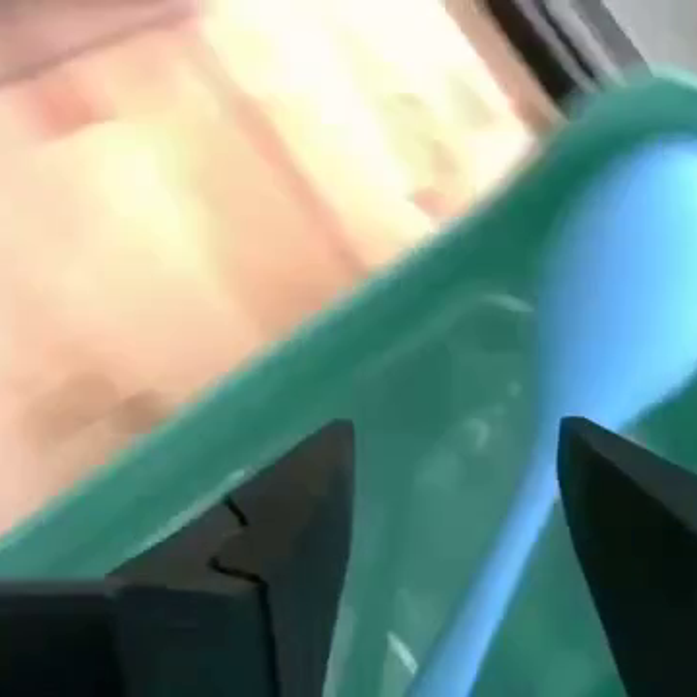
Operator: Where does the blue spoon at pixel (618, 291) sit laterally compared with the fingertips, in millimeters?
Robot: 42 millimeters to the right
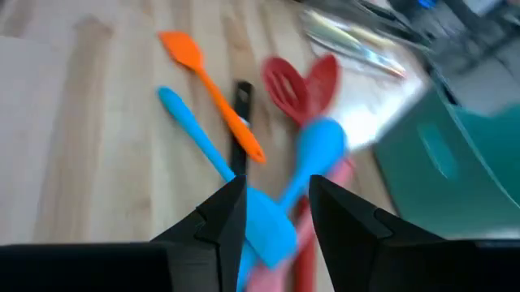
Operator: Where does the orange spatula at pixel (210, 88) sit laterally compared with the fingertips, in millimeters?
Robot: 65 millimeters to the left
